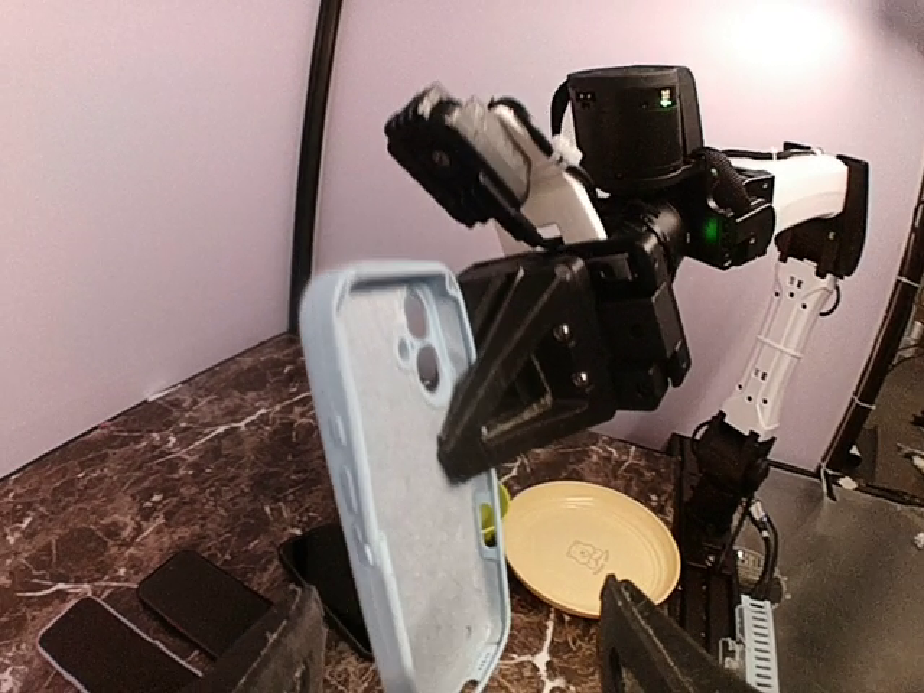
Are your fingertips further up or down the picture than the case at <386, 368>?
In the picture, the fingertips appear further down.

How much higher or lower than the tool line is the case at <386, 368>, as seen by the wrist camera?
I'd say 0.03 m up.

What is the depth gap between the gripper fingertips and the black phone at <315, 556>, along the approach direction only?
About 0.25 m along the axis.

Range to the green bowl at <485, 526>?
0.18 m or so.

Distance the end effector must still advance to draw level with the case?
0.06 m along the approach axis.

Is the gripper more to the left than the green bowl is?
Yes

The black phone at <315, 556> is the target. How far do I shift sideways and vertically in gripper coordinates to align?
The gripper should go 0.13 m left and 0.26 m down.

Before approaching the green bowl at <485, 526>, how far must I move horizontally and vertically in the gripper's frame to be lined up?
To center the green bowl at <485, 526> on the tool axis, the gripper moves 0.01 m right and 0.05 m down.

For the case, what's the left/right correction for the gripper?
Best guess: 0.02 m left.

